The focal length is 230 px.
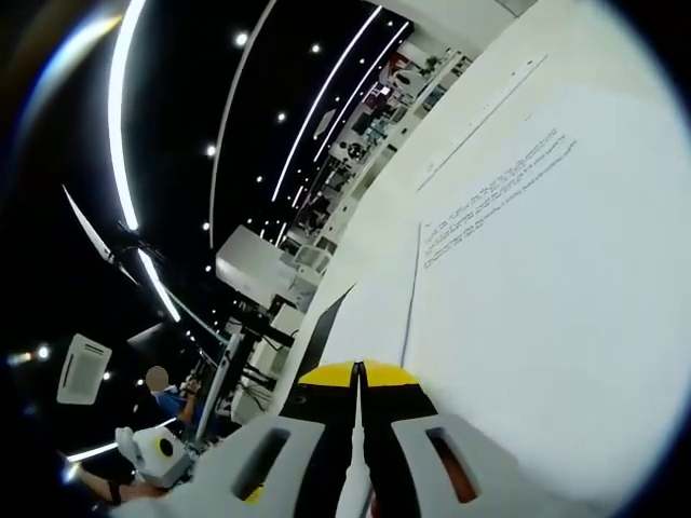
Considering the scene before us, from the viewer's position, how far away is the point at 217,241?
14.253 ft

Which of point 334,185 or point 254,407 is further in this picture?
point 334,185

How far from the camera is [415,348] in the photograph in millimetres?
138

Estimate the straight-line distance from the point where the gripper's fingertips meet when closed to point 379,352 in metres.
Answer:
0.055

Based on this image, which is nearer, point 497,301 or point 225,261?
point 497,301

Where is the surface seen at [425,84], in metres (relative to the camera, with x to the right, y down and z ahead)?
(1.278, -3.210, 2.996)

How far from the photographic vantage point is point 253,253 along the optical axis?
4487 mm

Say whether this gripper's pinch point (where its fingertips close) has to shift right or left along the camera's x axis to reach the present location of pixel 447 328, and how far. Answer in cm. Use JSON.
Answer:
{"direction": "right", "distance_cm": 5.0}

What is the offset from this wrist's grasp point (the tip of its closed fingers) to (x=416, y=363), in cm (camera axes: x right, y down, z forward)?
(3.4, -0.1, 0.2)

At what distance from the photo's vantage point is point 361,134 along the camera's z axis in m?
4.961

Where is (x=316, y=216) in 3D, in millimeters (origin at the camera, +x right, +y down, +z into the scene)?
(-855, -1090, 5087)

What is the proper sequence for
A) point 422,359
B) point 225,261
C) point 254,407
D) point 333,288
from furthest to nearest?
point 225,261
point 254,407
point 333,288
point 422,359

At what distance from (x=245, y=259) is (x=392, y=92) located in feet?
15.270

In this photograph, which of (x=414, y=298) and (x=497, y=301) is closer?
(x=497, y=301)

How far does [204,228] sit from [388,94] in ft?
14.874

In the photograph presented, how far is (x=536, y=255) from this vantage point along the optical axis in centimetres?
8.3

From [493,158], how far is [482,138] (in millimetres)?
69

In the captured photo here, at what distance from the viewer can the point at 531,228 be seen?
0.092m

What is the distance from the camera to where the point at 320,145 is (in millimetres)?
5303

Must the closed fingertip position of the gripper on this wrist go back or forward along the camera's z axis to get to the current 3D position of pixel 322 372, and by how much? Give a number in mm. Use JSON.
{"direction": "back", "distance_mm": 33}

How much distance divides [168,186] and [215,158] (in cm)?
78.3

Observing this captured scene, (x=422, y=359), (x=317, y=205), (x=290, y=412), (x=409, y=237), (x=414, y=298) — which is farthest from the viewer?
(x=317, y=205)

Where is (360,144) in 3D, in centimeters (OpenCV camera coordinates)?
(13.9, -292.4, 501.7)

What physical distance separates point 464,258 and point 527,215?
0.053m

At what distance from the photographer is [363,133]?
492.9 cm

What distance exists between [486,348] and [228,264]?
4.852 metres

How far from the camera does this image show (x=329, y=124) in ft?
17.198
